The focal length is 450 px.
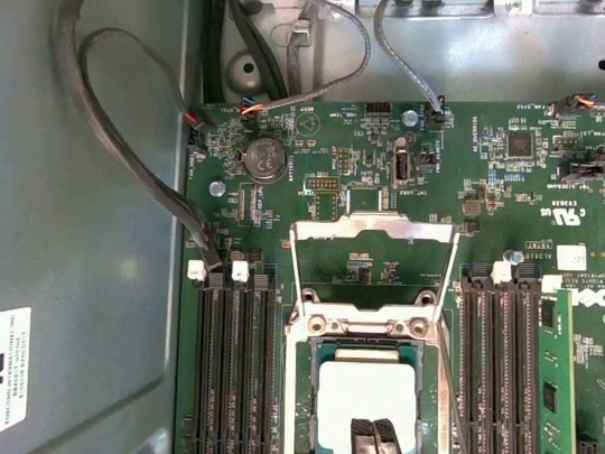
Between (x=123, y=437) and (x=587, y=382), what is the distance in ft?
0.653

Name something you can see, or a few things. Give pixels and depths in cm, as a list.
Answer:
- cpu [365, 390]: 19.6 cm

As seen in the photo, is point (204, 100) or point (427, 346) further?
point (204, 100)

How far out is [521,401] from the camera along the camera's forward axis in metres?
0.194

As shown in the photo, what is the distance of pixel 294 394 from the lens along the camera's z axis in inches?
8.18

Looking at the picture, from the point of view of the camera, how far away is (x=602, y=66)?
222 millimetres

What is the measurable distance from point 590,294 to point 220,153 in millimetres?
188

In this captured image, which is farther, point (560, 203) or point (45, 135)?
point (560, 203)

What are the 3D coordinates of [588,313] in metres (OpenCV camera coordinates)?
(0.131, 0.040, 0.198)

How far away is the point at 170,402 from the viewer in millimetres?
213

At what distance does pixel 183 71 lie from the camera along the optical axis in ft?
0.733

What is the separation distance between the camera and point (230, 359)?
0.211 m

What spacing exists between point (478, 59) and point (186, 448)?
243mm

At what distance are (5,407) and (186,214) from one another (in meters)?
0.081

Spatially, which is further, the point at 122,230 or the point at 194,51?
the point at 194,51

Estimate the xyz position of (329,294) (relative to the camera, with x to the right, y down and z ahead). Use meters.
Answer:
(0.013, 0.032, 0.212)

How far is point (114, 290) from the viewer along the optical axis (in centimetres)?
16.5

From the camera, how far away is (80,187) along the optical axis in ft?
0.469
